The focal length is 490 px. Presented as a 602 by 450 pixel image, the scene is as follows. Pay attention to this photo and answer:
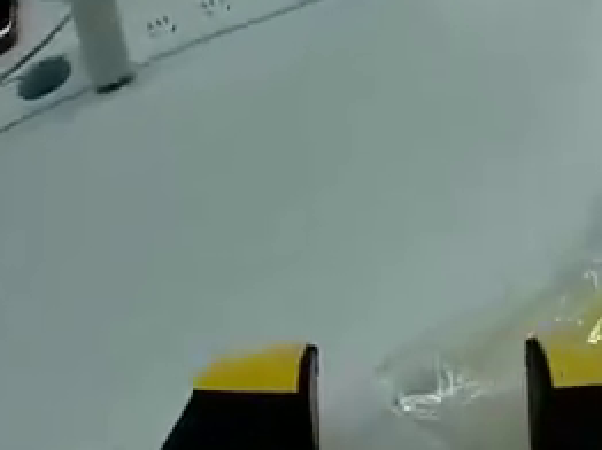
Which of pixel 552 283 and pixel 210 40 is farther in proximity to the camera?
pixel 210 40

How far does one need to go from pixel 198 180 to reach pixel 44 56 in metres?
0.173

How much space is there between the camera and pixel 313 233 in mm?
206

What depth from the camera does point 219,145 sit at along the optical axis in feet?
0.780

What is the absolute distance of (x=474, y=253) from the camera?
19.4 cm

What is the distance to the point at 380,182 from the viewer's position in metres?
0.219

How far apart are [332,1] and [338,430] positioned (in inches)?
10.80

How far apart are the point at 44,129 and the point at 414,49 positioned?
229 mm

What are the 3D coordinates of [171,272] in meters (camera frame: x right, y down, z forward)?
(-0.055, 0.021, 0.199)

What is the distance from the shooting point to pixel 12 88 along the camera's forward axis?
0.903 ft

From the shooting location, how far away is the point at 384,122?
241mm

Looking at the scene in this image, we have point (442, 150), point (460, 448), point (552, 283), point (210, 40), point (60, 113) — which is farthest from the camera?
point (210, 40)

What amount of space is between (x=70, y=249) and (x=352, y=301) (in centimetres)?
12.8

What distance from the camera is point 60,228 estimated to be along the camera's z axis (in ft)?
0.700

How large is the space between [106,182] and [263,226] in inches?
3.33

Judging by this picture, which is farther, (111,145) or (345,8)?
(345,8)

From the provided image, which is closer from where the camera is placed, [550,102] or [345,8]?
[550,102]

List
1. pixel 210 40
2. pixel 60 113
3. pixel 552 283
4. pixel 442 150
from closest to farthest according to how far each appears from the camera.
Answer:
pixel 552 283
pixel 442 150
pixel 60 113
pixel 210 40

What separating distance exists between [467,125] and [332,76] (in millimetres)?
81

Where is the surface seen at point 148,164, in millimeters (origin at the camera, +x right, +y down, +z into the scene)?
(-77, -27, 233)

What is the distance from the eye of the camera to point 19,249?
0.680 feet

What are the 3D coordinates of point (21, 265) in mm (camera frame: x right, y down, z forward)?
(-133, 26, 203)

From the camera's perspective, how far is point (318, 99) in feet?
0.830
